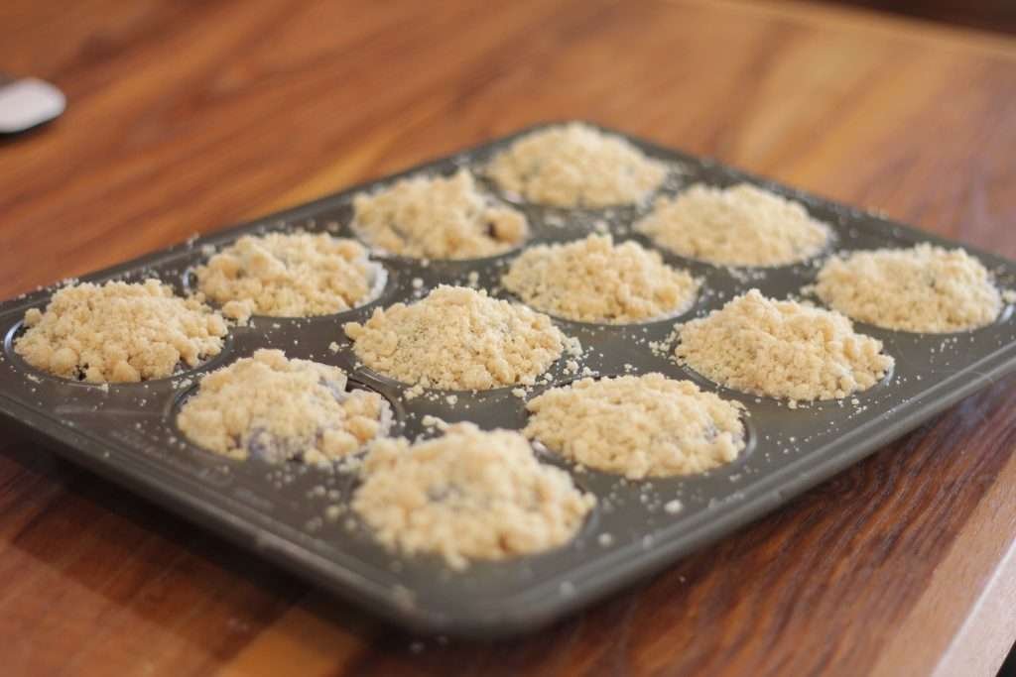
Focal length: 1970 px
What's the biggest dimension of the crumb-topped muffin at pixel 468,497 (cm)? around 7.0 centimetres
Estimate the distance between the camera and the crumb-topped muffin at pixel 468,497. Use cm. around 58.5 centimetres
